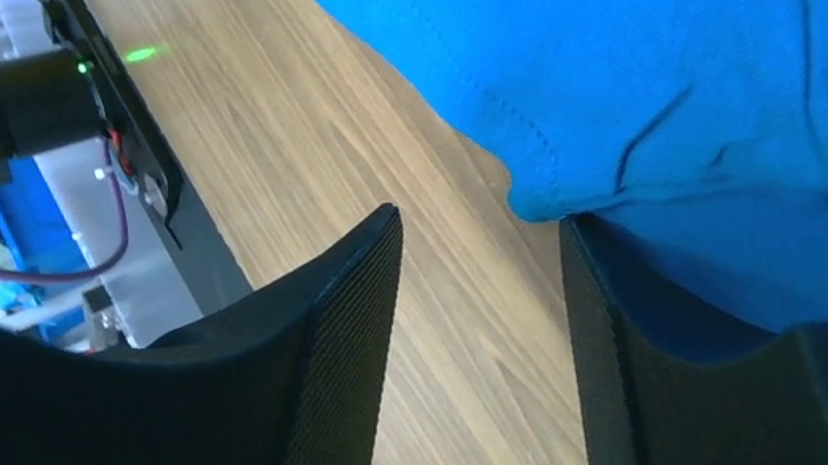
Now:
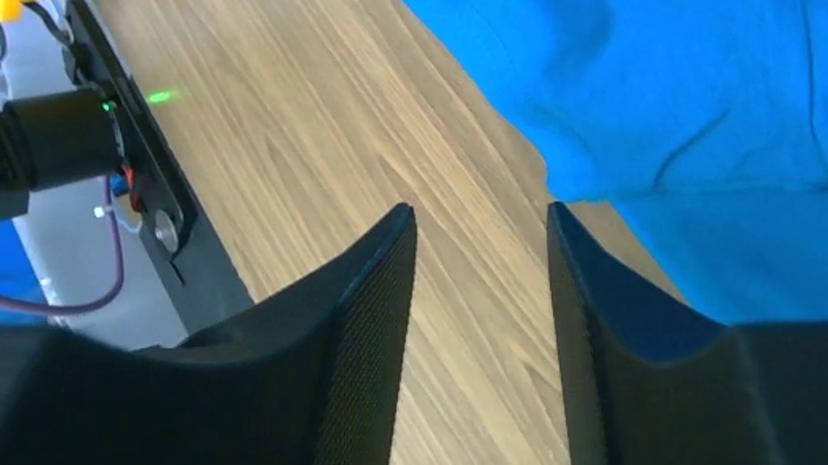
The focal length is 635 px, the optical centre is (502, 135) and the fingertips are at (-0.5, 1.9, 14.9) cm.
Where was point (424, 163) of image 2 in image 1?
[375, 133]
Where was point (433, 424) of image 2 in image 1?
[414, 410]
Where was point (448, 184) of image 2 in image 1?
[401, 159]
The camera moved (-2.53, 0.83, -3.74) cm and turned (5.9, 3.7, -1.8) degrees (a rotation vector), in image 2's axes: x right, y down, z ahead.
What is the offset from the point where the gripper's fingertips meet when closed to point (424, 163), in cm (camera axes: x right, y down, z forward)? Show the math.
Match in image 1: (375, 133)
Lens distortion: small
Corrected for the turn = (375, 133) rotated by (-5.9, -3.7, 1.8) degrees = (330, 194)
Disparity in x = 330 - 424 = -94 px
Pixels from centre = 330 - 502 = -172 px
Depth = (focal length * move right - pixels from centre * move ahead) / disparity = (635 * (-2.53) - (-172) * (-3.74)) / (-94) = (-1606.55 - 643.28) / (-94) = -2249.83 / (-94) = 23.9 cm
Right of the camera = (x - centre x) * depth / focal length = (424 - 502) * 23.9 / 635 = -2.9 cm
Down from the camera = (y - centre y) * depth / focal length = (163 - 135) * 23.9 / 635 = 1.1 cm
Offset = (right, down, depth) - fingertips = (-2.9, 1.1, 23.9) - (-0.5, 1.9, 14.9) = (-2.4, -0.8, 9.0) cm
Between the fingers? no
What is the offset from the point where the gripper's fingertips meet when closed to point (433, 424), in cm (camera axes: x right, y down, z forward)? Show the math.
Match in image 1: (414, 410)
Lens distortion: small
Corrected for the turn = (414, 410) rotated by (-5.9, -3.7, 1.8) degrees = (356, 492)
Disparity in x = 356 - 433 = -77 px
Pixels from centre = 356 - 502 = -146 px
Depth = (focal length * move right - pixels from centre * move ahead) / disparity = (635 * (-2.53) - (-146) * (-3.74)) / (-77) = (-1606.55 - 546.04) / (-77) = -2152.59 / (-77) = 28.0 cm
Right of the camera = (x - centre x) * depth / focal length = (433 - 502) * 28.0 / 635 = -3.0 cm
Down from the camera = (y - centre y) * depth / focal length = (424 - 135) * 28.0 / 635 = 12.7 cm
Offset = (right, down, depth) - fingertips = (-3.0, 12.7, 28.0) - (-0.5, 1.9, 14.9) = (-2.5, 10.8, 13.1) cm
Between the fingers? no
